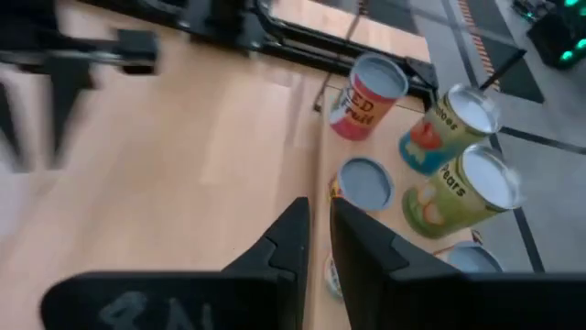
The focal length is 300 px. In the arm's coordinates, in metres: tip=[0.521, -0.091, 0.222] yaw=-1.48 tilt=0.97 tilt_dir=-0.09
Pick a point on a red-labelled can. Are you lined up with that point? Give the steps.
Red-labelled can: at (367, 96)
Where the gripper would land if lowered straight down: (244, 308)
Error right in the picture ~ 0.098 m
Error up in the picture ~ 0.195 m
Picture right, in the arm's axes = (cos(yaw), sin(yaw)) = (cos(-1.48), sin(-1.48)) = (0.091, -0.996)
Picture up, in the arm's axes = (-sin(yaw), cos(yaw)) = (0.996, 0.091)
Move = error right * picture right + error up * picture up = 0.098 * (0.091, -0.996) + 0.195 * (0.996, 0.091) = (0.203, -0.080) m
New position = tip + move = (0.521, -0.091) + (0.203, -0.080) = (0.724, -0.171) m
Distance to move = sqrt(0.203**2 + (-0.080)**2) = 0.218 m
Lined up (within 0.02 m)? 0.218 >= 0.02, so no
